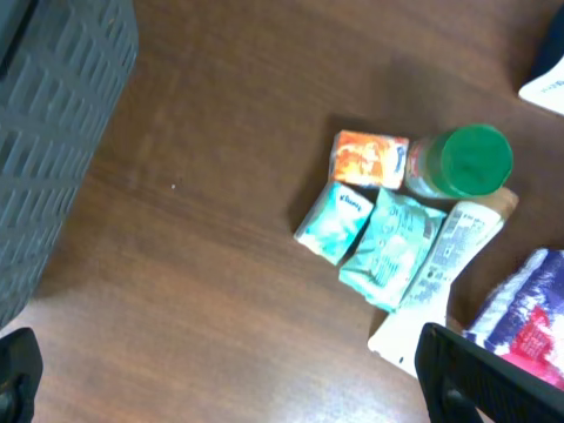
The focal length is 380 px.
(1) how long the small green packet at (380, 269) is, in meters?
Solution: Best guess, 0.115m.
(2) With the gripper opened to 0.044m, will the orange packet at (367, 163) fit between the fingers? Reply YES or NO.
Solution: NO
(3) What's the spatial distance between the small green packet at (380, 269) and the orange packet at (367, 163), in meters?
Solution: Just about 0.109m.
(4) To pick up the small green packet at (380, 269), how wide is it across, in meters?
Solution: 0.064m
